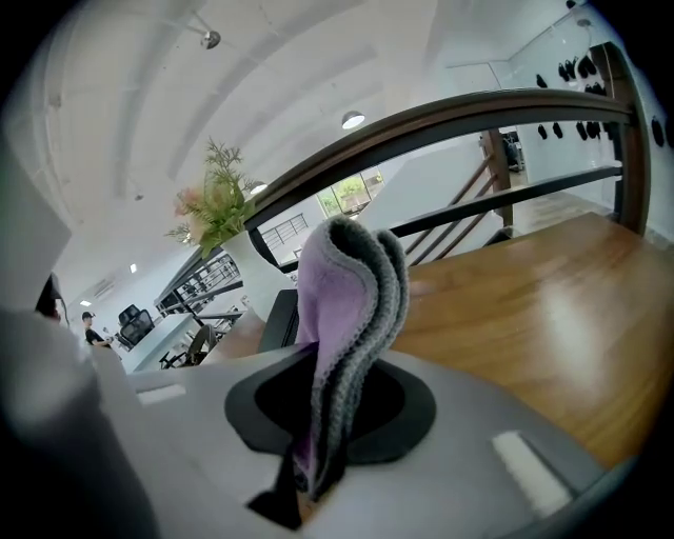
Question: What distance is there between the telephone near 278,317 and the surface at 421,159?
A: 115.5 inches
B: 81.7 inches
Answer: B

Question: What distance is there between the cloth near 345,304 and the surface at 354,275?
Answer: 0.6 inches.

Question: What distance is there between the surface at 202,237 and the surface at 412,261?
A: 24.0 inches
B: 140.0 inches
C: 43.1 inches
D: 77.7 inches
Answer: D

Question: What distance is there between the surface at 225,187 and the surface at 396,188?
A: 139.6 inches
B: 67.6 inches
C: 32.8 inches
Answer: B

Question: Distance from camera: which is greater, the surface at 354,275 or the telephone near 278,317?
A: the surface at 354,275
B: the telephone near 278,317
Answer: B

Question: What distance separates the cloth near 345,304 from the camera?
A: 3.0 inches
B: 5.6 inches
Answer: A

